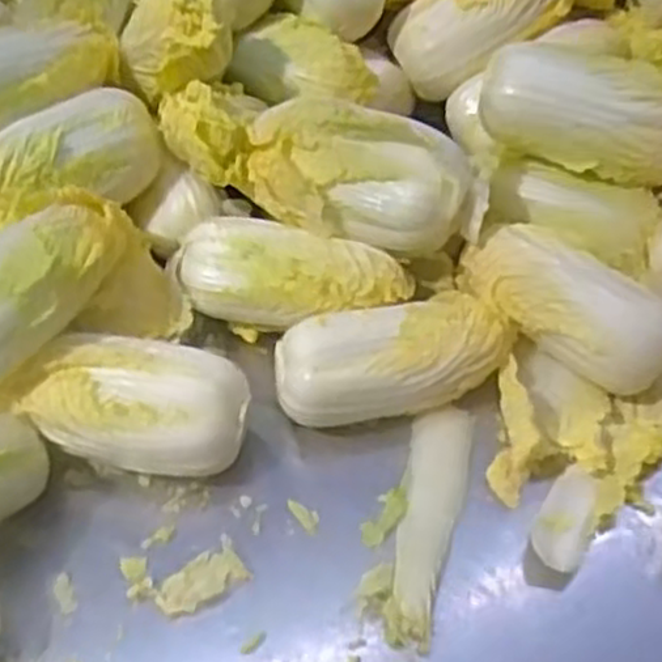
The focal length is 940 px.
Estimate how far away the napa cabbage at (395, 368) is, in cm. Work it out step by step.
Edges: (274, 380), (515, 336)
Real size ≈ 14.9 cm
Size in pixels = √((515 − 274)² + (380 − 336)²) = 245 px
Depth = focal length × real size ÷ size in pixels = 940 × 14.9 ÷ 245 = 57.2 cm
